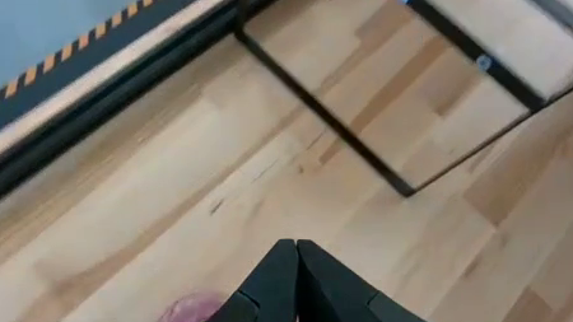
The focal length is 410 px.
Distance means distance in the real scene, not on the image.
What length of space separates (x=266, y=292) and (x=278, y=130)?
0.891ft

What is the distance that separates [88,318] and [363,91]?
11.05 inches

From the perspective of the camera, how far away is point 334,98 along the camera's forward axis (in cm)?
36.1

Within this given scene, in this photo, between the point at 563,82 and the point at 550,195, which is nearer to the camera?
the point at 563,82

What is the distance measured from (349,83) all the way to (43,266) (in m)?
0.280

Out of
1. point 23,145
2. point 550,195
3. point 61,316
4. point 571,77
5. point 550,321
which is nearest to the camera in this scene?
point 571,77

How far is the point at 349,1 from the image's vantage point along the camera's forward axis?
0.403 m

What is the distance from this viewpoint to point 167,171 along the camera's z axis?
0.309 meters

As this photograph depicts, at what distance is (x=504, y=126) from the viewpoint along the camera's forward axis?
382 millimetres

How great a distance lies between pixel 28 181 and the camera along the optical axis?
287mm

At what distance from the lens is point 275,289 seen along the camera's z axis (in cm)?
7.4

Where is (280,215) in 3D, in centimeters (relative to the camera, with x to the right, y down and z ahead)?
(-0.5, 4.2, 31.3)

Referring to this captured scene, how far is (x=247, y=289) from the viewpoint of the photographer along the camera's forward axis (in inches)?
2.87

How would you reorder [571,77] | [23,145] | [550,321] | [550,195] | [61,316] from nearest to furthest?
[571,77]
[61,316]
[23,145]
[550,321]
[550,195]

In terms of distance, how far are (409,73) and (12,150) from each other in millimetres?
330

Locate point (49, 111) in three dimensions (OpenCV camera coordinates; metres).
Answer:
(-0.177, -0.037, 0.299)

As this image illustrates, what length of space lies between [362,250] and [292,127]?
11.2 centimetres

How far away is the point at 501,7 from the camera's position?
22.2cm

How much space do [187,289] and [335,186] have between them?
13.8 cm

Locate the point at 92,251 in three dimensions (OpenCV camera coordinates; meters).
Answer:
(-0.136, 0.063, 0.278)

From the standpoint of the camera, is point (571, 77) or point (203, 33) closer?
point (571, 77)

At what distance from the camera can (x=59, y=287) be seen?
0.265 metres

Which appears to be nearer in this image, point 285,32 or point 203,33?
point 203,33
